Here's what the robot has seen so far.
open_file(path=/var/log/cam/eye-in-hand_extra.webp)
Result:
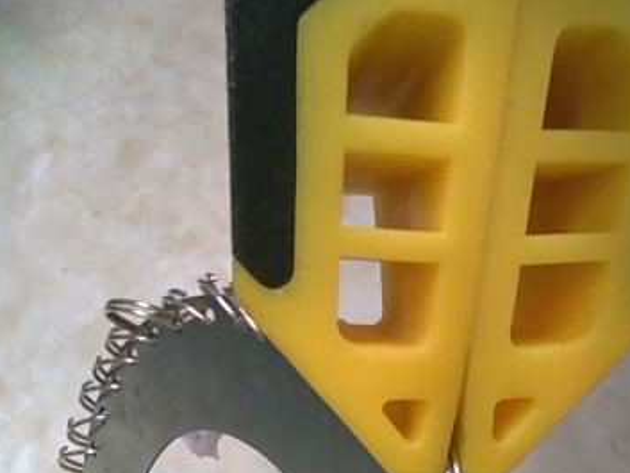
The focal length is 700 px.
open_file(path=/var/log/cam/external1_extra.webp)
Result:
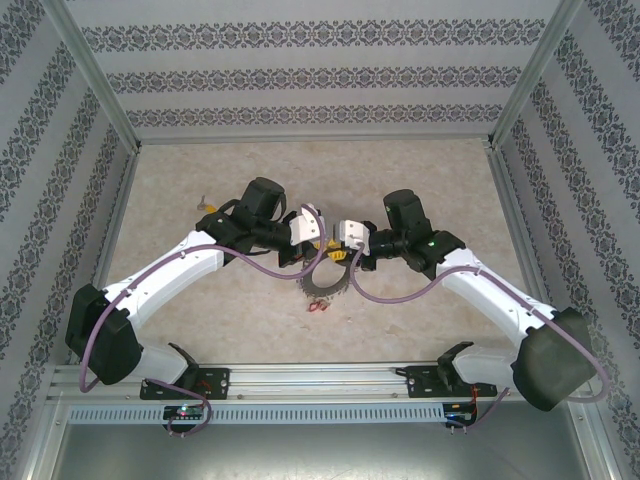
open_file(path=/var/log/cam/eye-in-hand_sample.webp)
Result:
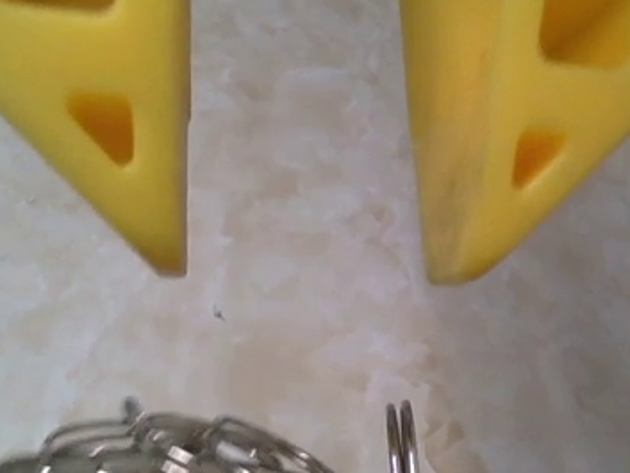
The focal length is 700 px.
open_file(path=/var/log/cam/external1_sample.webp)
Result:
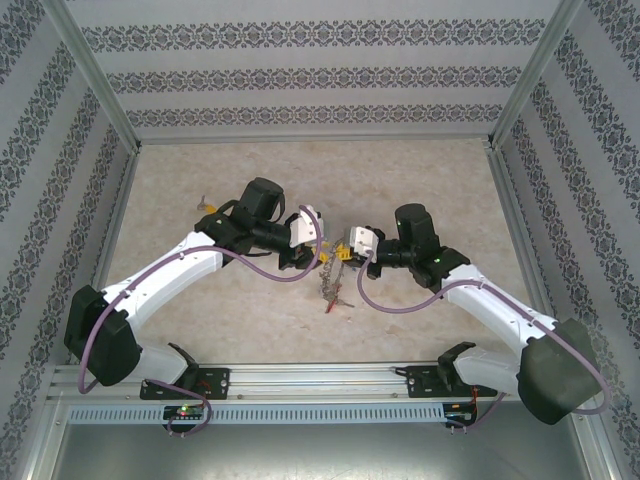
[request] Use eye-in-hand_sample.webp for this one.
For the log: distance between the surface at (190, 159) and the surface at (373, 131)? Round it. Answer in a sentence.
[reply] The Euclidean distance from the surface at (190, 159) to the surface at (373, 131) measures 11 cm.
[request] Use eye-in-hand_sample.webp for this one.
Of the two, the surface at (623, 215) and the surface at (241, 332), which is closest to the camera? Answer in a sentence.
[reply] Of the surface at (623, 215) and the surface at (241, 332), the camera is closer to the surface at (241, 332).
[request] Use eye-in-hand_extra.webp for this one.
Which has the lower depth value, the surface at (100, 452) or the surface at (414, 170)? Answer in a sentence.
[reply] The surface at (100, 452) and the surface at (414, 170) differ in depth, and the closer of them is the surface at (414, 170).
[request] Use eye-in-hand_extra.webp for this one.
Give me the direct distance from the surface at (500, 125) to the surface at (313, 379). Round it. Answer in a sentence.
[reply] The distance of the surface at (500, 125) from the surface at (313, 379) is about 3 cm.
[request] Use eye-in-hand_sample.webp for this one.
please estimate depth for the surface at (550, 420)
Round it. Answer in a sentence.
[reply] Looking through the camera, the surface at (550, 420) is about 31 cm away.
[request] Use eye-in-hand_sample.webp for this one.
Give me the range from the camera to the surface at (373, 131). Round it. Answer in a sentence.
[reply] The surface at (373, 131) is at a depth of 43 cm.
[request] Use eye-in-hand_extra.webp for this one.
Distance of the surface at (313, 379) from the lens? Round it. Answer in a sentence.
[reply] The surface at (313, 379) sits 7 cm from the camera.
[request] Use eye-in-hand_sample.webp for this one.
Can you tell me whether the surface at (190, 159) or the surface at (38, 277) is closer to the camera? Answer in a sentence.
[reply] The nearer to the camera, of the surface at (190, 159) and the surface at (38, 277), is the surface at (38, 277).
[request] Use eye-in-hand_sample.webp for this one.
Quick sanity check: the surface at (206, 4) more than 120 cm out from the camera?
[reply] no
